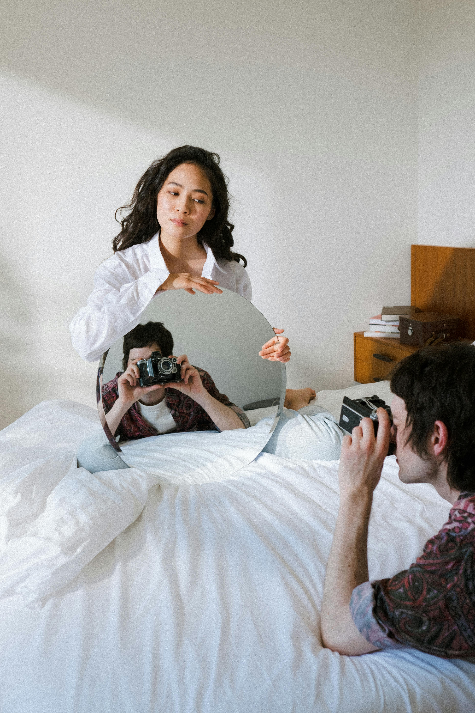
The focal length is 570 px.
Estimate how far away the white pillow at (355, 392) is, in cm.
230.3
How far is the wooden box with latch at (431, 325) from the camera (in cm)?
264.3
